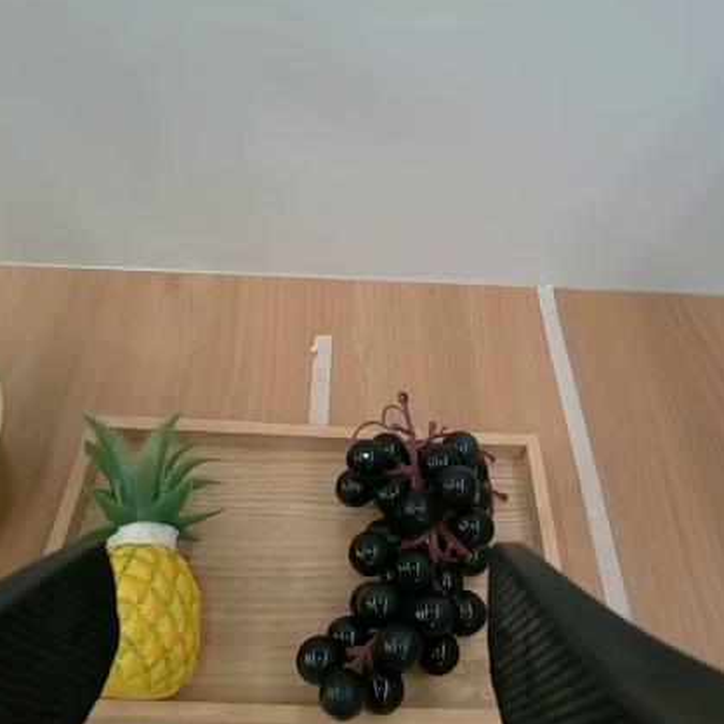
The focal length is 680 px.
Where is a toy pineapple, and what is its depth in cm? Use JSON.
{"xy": [148, 495], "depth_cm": 32.1}
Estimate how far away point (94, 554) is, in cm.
10.9
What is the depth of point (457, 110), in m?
0.396
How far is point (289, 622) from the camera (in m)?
0.335
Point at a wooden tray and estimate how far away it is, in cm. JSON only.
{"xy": [271, 568], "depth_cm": 35.1}
